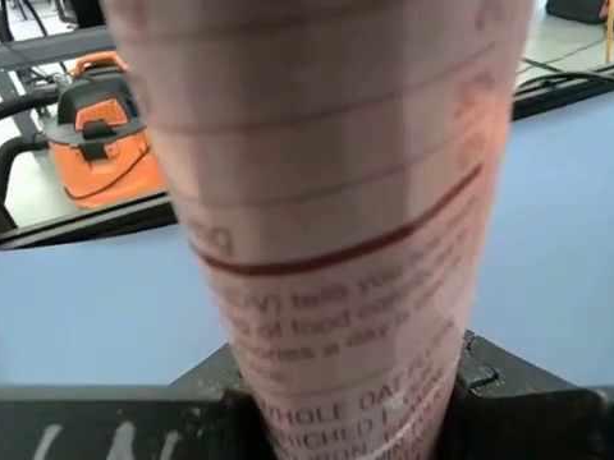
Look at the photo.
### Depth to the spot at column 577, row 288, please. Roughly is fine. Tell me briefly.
8 inches, roughly.

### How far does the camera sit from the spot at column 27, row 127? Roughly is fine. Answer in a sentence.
The spot at column 27, row 127 sits about 69 inches away.

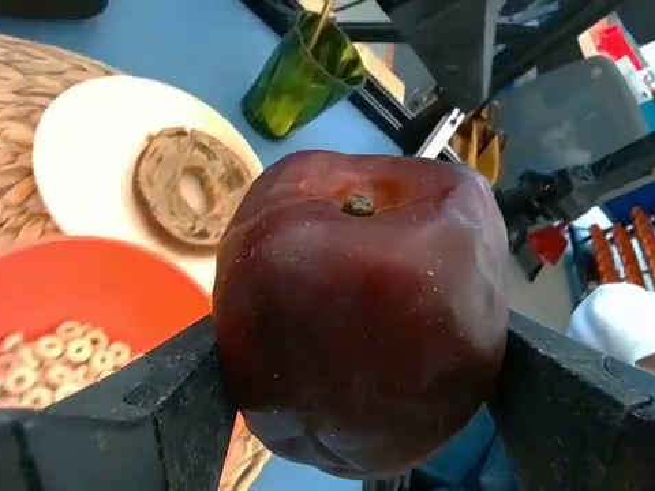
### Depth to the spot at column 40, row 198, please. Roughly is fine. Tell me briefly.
11 inches, roughly.

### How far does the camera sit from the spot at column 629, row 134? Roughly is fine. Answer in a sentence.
The spot at column 629, row 134 sits about 43 inches away.

